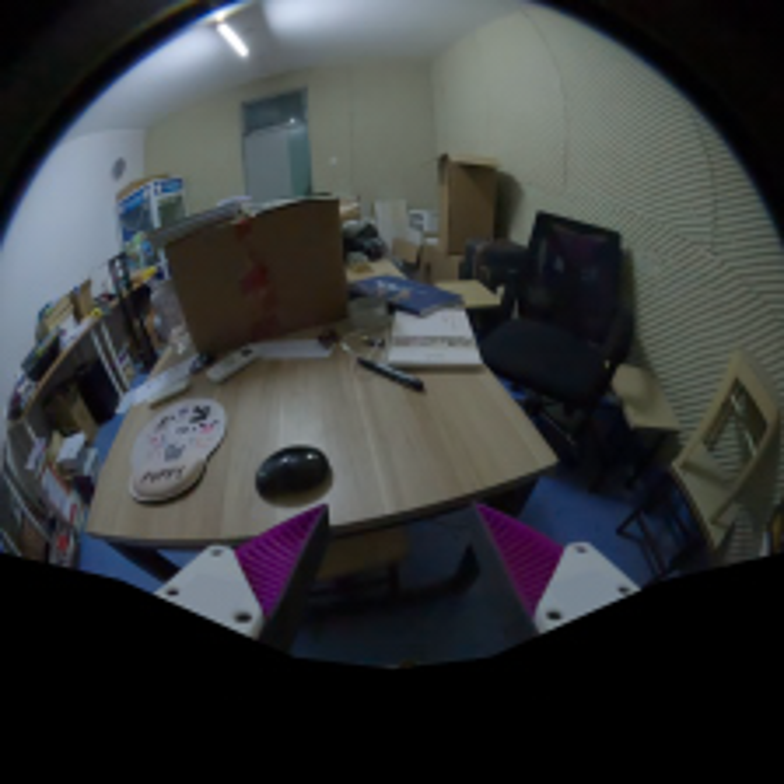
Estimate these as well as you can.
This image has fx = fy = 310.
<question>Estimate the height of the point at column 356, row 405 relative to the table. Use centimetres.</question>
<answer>roughly 0.0 cm</answer>
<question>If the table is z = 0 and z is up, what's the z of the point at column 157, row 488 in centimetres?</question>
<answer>roughly 2.0 cm</answer>
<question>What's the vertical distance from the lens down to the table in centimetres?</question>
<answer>roughly 32.5 cm</answer>
